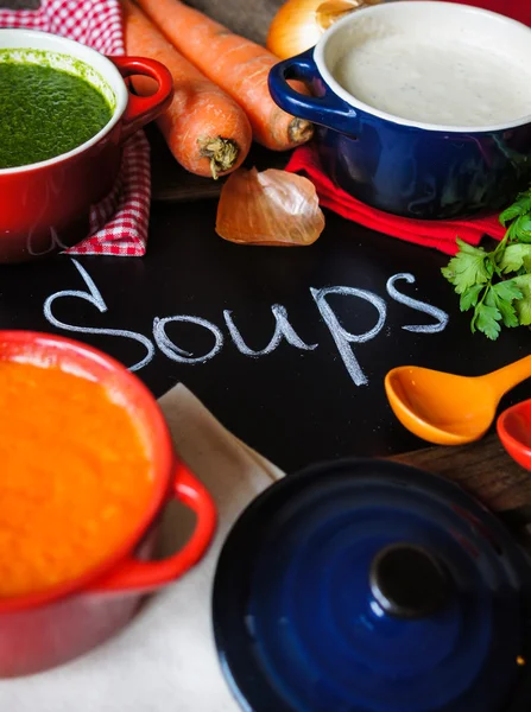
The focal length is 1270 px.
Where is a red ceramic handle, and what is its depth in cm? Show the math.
Position in the image: (178, 560)
Endpoints: (131, 590), (209, 495)
Apparent size = sqrt((209 - 131)^2 + (590 - 495)^2) = 123 px
Physical size ≈ 3.9 cm
Distance from the camera = focal length * physical size / apparent size = 1270 * 3.9 / 123 = 40.3 cm
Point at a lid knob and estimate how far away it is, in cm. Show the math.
Position in the image: (408, 580)
Endpoints: (375, 555), (441, 605)
Apparent size = sqrt((441 - 375)^2 + (605 - 555)^2) = 83 px
Physical size ≈ 2.7 cm
Distance from the camera = focal length * physical size / apparent size = 1270 * 2.7 / 83 = 41.3 cm
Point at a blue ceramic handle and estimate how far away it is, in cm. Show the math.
Position in the image: (310, 105)
Endpoints: (275, 65), (355, 132)
Apparent size = sqrt((355 - 275)^2 + (132 - 65)^2) = 104 px
Physical size ≈ 4.6 cm
Distance from the camera = focal length * physical size / apparent size = 1270 * 4.6 / 104 = 56.2 cm
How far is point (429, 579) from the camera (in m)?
0.416
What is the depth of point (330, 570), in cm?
43.5
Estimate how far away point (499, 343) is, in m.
0.544
